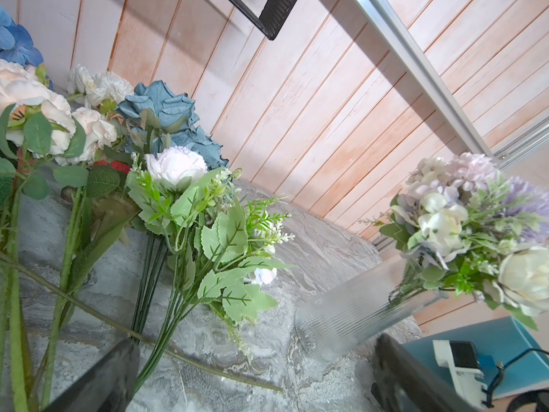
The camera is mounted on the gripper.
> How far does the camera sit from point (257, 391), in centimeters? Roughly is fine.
28 cm
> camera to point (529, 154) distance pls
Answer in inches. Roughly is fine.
28 in
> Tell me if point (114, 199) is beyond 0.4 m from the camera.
No
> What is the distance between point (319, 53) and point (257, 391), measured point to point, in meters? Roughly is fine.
0.52 m
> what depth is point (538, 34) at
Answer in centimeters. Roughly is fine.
54 cm
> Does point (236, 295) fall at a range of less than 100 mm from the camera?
No
